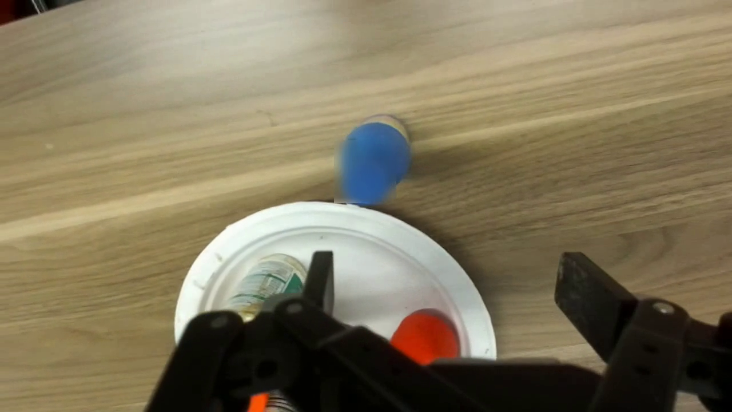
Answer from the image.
the plate at (374, 269) depth (from camera) ... 28.2 cm
farther one between pixel (578, 266) and pixel (534, 278) ... pixel (534, 278)
pixel (534, 278) to the plate at (374, 269) straight line ... 10.5 cm
pixel (417, 300) distance from lens ... 28.5 cm
pixel (644, 24) depth from viewpoint ... 22.4 cm
pixel (417, 300) → pixel (530, 286) length ... 7.5 cm
pixel (457, 169) z distance from camera ... 25.7 cm
